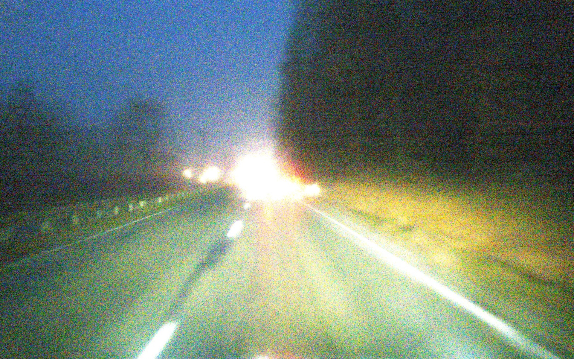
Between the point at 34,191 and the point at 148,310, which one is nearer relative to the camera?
the point at 148,310

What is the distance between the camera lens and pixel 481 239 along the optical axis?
1022cm

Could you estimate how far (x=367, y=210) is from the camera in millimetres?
20764

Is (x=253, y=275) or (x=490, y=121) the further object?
(x=490, y=121)

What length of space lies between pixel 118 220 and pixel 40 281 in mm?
8972

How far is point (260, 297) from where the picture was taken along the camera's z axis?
6.90 m

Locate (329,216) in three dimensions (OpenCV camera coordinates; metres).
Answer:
(1.56, 1.58, 19.94)

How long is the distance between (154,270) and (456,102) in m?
14.8

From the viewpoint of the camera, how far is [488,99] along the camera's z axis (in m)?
15.1

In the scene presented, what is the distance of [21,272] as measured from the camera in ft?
28.5

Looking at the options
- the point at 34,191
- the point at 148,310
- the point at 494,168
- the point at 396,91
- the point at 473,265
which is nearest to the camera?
the point at 148,310

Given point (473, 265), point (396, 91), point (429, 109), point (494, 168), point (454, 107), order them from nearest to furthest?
point (473, 265) → point (494, 168) → point (454, 107) → point (429, 109) → point (396, 91)

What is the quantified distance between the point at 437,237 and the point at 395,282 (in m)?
4.38

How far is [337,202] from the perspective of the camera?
2877cm

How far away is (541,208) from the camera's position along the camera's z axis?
10512mm

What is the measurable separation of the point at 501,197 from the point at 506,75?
4310 millimetres

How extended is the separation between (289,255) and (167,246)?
3089 mm

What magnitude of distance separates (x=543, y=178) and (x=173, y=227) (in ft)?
36.5

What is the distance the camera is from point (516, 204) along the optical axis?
11.6 m

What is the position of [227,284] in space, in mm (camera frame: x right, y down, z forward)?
(-995, 1581, 7436)

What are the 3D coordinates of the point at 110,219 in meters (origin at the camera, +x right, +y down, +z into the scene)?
(-6.67, 1.49, 17.78)

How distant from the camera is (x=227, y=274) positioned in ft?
26.8

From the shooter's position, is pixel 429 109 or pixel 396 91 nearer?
pixel 429 109
